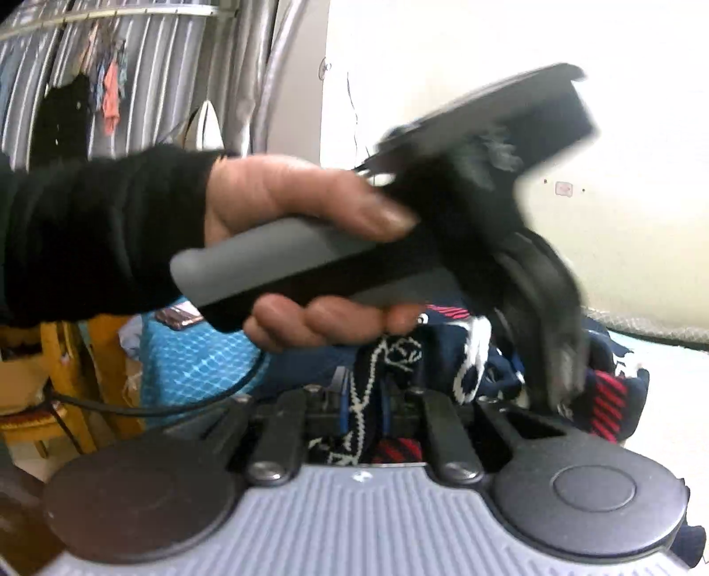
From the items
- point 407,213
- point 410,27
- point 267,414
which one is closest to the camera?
point 267,414

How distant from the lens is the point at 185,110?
1487 mm

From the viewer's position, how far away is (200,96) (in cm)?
144.9

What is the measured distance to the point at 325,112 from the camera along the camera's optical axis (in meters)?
0.831

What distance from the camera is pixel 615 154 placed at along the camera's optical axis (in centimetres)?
37.8

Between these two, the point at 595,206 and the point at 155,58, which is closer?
the point at 595,206

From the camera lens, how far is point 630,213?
1.258 ft

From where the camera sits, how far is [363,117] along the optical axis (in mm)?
865

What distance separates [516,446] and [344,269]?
9.1 cm

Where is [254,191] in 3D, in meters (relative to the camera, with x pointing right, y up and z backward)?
(-0.048, 0.046, -0.133)

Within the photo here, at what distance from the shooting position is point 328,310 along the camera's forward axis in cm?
13.4

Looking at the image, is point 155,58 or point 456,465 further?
point 155,58

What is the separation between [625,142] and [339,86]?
0.766 metres

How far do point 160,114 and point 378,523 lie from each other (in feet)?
6.853

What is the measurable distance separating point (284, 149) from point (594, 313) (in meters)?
0.986

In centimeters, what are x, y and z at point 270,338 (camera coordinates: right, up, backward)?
(-4.2, -1.8, -14.4)

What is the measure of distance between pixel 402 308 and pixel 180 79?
6.868ft

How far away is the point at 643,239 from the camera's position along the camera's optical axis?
14.69 inches

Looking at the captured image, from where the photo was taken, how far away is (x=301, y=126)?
0.902 metres

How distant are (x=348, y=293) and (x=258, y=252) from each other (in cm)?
4.1

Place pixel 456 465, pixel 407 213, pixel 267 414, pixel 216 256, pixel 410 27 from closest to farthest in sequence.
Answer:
pixel 456 465
pixel 267 414
pixel 407 213
pixel 216 256
pixel 410 27

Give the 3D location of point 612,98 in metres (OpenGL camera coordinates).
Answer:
(0.395, 0.320, -0.347)
